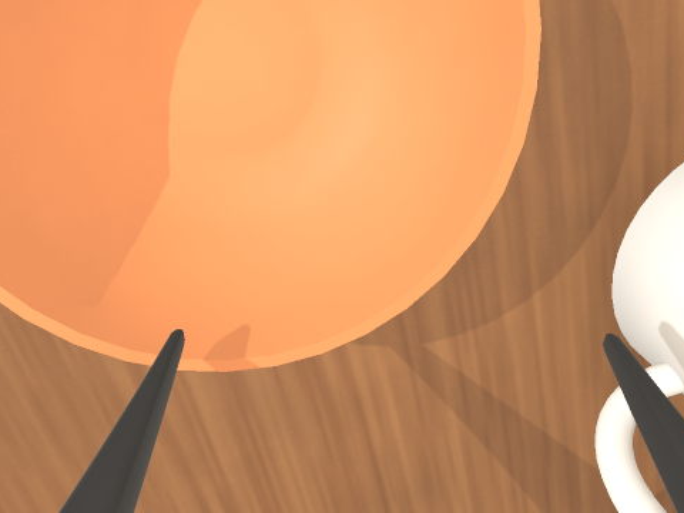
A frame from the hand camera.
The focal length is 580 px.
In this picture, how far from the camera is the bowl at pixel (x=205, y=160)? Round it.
roughly 0.16 m
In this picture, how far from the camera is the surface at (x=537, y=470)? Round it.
roughly 0.22 m
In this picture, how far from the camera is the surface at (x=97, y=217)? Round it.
roughly 0.14 m
